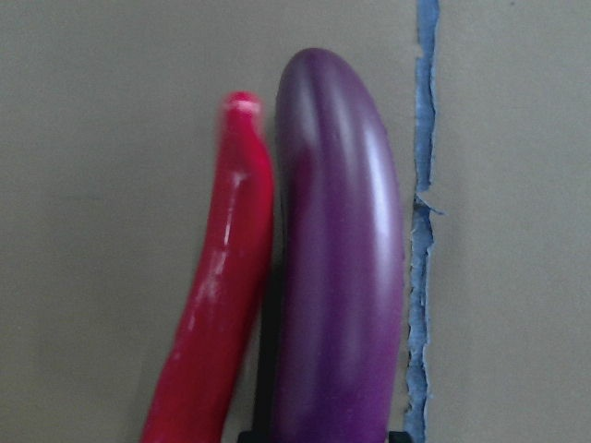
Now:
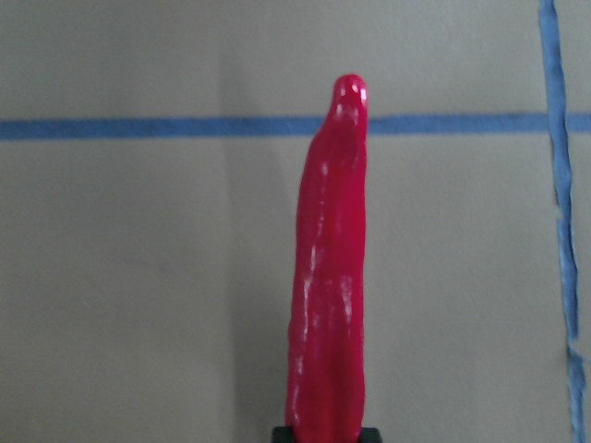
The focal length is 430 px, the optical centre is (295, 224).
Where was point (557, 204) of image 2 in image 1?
[418, 41]
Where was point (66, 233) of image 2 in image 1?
out of view
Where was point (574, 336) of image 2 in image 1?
[425, 185]
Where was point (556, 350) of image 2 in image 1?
[401, 200]
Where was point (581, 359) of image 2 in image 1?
[428, 210]
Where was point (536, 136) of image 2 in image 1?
out of view
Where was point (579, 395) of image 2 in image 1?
[424, 253]
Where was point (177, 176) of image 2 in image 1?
out of view
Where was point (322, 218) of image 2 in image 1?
moved
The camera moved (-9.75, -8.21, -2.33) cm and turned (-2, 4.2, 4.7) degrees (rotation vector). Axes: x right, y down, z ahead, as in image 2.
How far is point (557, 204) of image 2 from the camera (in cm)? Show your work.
In image 1: (418, 41)
Lens distortion: small
With the camera's turn undone = (418, 41) rotated by (2, -4.2, -4.7) degrees = (370, 18)
Disparity in x = 370 − 557 = -187 px
Pixels from centre = 370 − 295 = 75 px
Depth = (focal length × move right − pixels from centre × move ahead) / disparity = (430 × (-9.75) − 75 × (-2.33)) / (-187) = (-4192.5 − (-174.75)) / (-187) = -4017.75 / (-187) = 21.5 cm
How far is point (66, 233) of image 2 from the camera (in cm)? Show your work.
In image 1: out of view, so can't triangulate
Estimated depth ≈ 20.9 cm
